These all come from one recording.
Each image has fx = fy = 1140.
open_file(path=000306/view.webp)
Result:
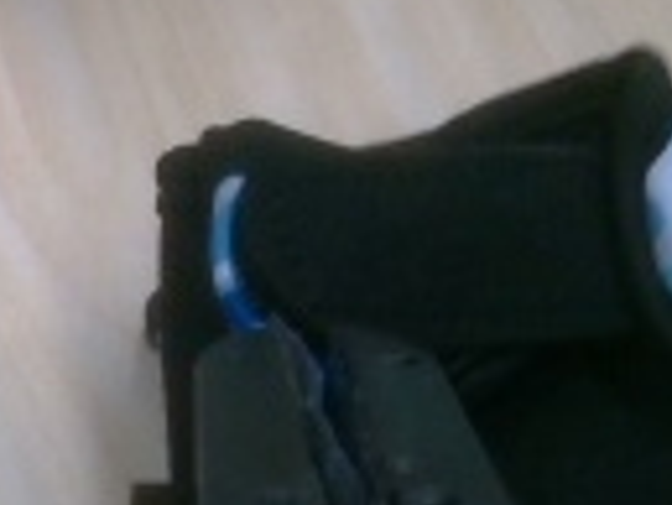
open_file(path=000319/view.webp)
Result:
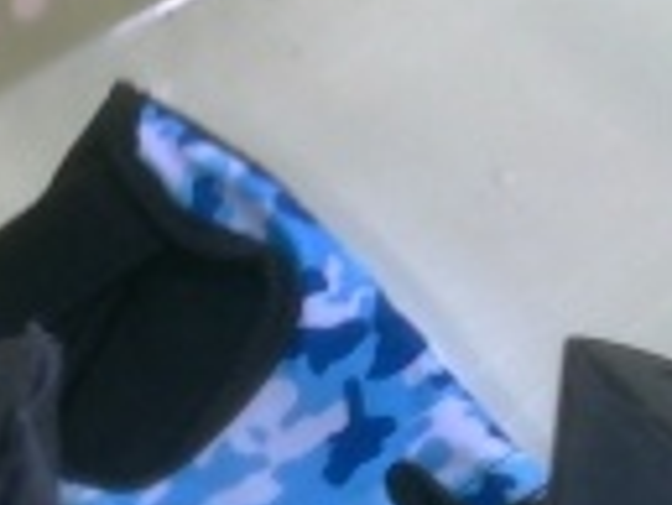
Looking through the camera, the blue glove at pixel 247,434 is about 19 centimeters away.
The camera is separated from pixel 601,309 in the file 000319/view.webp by 23 centimeters.
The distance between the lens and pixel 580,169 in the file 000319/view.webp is 25 centimeters.
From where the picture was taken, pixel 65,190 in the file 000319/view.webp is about 21 centimeters away.
